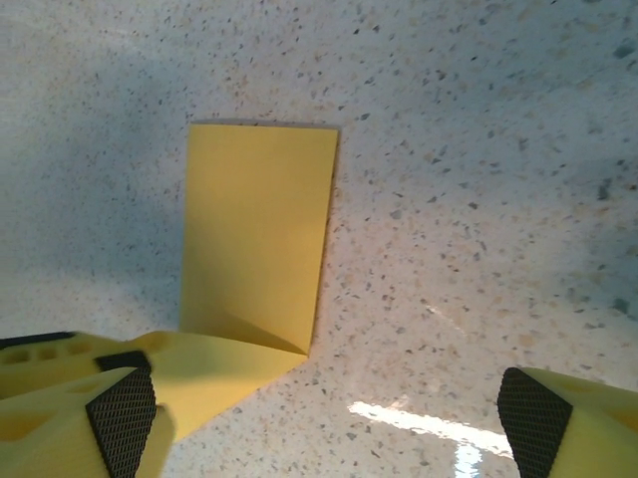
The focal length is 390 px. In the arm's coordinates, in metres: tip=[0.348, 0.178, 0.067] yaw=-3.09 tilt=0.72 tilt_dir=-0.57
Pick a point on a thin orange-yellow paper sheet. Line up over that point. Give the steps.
Thin orange-yellow paper sheet: at (257, 179)
Where the gripper would land: (421, 329)
Gap right in the image ≈ -0.080 m
Gap up in the image ≈ 0.059 m
Image right, in the arm's axes = (cos(yaw), sin(yaw)) = (cos(-3.09), sin(-3.09)) = (-0.999, -0.052)
Image up, in the arm's axes = (-sin(yaw), cos(yaw)) = (0.052, -0.999)
Move = gap right × image right + gap up × image up = -0.080 × (-0.999, -0.052) + 0.059 × (0.052, -0.999) = (0.083, -0.055) m
Goal = tip + move = (0.348, 0.178) + (0.083, -0.055) = (0.431, 0.123) m
Length of the move = √(0.083² + (-0.055)²) = 0.100 m
Lined up already (within 0.02 m)? 0.100 ≥ 0.02, so no
